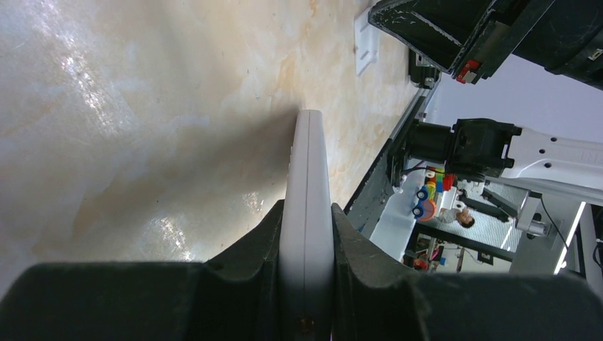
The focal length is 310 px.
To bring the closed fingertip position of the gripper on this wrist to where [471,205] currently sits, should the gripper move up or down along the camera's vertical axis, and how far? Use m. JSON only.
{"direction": "down", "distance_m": 0.147}

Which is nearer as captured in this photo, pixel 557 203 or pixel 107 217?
pixel 107 217

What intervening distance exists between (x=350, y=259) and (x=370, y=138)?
283 millimetres

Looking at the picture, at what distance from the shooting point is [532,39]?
0.194 meters

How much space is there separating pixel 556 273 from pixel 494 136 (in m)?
0.723

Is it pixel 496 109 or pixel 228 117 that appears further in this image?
pixel 496 109

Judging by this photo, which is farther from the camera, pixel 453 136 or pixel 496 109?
pixel 496 109

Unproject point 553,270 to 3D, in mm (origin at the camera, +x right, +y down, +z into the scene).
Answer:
(712, 288, 875)

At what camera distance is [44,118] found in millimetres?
81

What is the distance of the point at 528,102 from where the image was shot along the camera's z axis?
0.676 meters

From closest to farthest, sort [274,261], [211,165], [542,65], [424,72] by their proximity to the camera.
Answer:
[274,261] < [211,165] < [542,65] < [424,72]

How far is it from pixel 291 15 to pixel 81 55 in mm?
110

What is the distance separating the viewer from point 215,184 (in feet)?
0.477

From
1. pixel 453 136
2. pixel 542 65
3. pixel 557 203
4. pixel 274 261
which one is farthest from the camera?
pixel 557 203

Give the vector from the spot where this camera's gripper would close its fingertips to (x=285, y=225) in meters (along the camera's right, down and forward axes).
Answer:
(-0.007, -0.001, -0.048)

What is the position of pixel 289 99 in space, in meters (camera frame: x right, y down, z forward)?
(-0.010, -0.043, 0.183)

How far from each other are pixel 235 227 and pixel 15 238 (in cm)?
9.5

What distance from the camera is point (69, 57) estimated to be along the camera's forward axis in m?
0.082

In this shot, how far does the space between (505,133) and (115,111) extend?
46.9 centimetres

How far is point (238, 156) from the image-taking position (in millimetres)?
155

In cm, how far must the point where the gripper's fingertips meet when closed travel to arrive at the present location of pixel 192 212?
5.2

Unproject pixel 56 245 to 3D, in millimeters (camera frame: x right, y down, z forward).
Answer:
(-75, 22, 91)

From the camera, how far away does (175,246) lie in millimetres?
133

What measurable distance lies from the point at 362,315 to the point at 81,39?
0.101 metres

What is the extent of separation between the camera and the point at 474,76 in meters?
0.218

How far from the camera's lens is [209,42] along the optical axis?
0.122m

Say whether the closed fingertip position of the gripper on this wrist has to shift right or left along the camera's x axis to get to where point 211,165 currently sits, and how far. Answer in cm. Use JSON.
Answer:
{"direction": "left", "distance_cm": 4.3}
